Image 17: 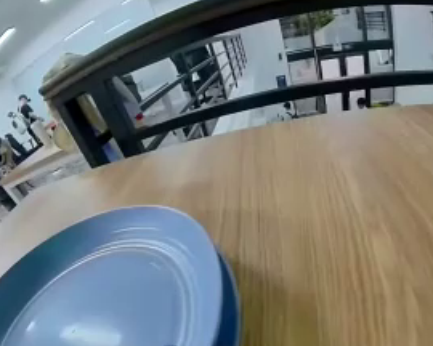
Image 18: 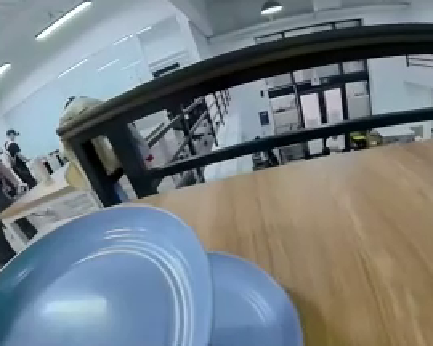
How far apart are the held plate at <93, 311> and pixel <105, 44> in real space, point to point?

I'd say 551.7 centimetres.

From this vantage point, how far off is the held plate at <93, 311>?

Maybe 15.2 centimetres.

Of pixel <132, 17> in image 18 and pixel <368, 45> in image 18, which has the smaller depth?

Closer: pixel <368, 45> in image 18

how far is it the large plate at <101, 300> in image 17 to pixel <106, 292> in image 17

0.8 centimetres

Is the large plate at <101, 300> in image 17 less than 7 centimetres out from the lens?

No.

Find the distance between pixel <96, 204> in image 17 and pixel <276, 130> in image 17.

Roughly 34.8 centimetres in a straight line.

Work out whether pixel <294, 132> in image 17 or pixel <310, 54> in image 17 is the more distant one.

Pixel <310, 54> in image 17, it's more distant.

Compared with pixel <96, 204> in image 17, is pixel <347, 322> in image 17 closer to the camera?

Yes.

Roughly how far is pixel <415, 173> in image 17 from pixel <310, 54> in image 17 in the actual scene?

Approximately 673.5 centimetres.

